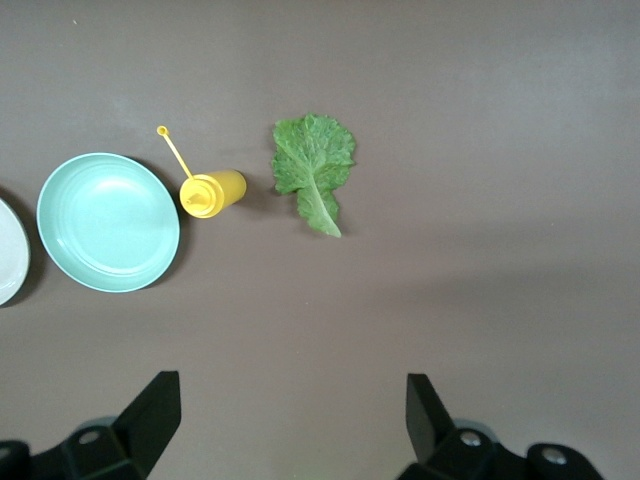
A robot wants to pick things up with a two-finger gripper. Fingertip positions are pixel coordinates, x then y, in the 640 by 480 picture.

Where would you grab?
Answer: [[193, 220], [217, 166]]

